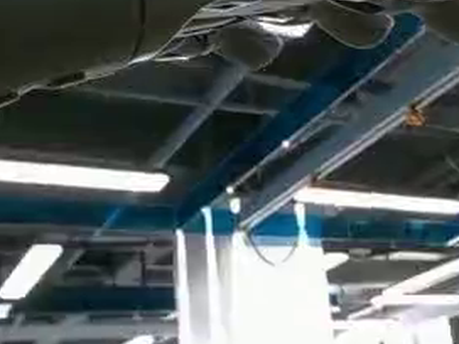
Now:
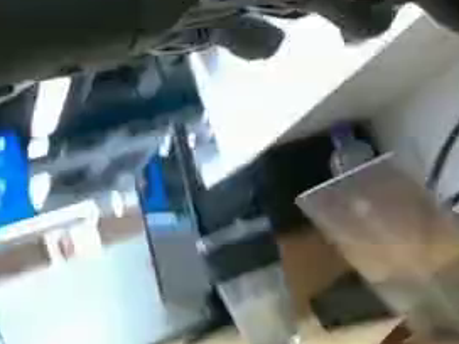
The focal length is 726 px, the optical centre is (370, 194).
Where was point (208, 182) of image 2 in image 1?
out of view
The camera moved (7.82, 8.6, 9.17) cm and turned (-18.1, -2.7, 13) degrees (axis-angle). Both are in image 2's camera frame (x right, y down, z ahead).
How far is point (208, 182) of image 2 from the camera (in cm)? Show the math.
Same point in image 1: out of view, so can't triangulate
Depth by eye ≈ 109.0 cm
